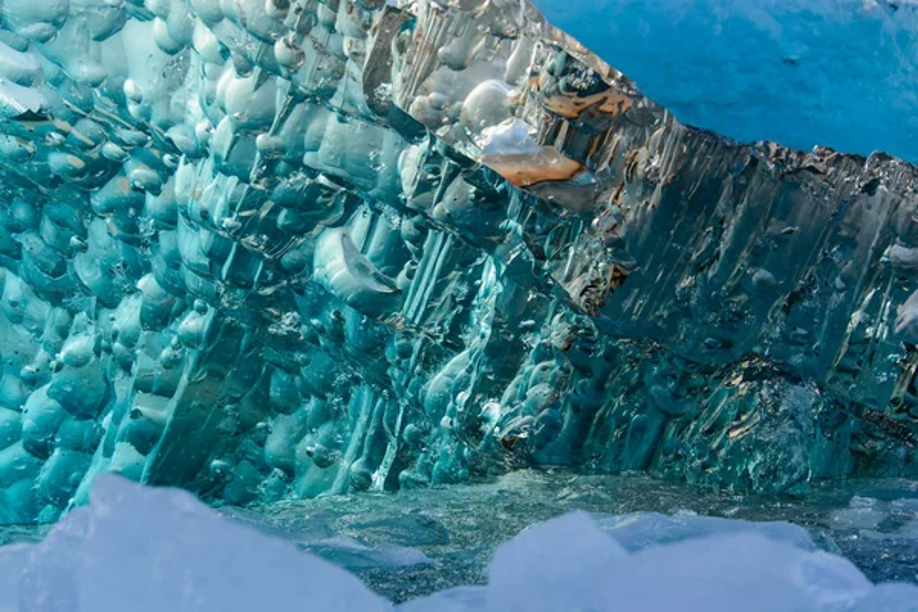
Along the camera's viewing axis, the ice chunk @ (692, 528) is 279 centimetres out.
